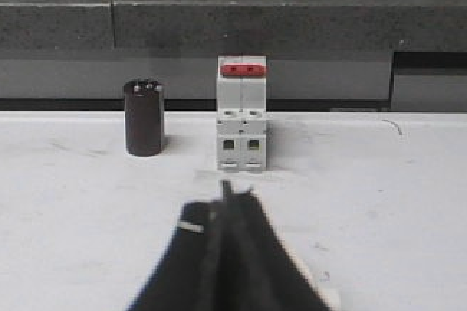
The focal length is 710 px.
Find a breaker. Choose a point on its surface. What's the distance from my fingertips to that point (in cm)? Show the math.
Where the fingertips would meet: pixel (229, 252), depth ~ 11.7 cm
Breaker: pixel (242, 74), depth ~ 49.8 cm
Ahead = object depth - fingertip depth = 49.8 - 11.7 = 38.1 cm
Right of the fingertips ~ 1.9 cm
Down from the fingertips ~ -2.1 cm
Straight-line distance = sqrt(ahead**2 + right**2 + down**2) = sqrt(38.1**2 + 1.9**2 + (-2.1)**2) = 38.2 cm
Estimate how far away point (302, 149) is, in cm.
53.6
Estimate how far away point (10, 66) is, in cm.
60.0
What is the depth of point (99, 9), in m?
0.563
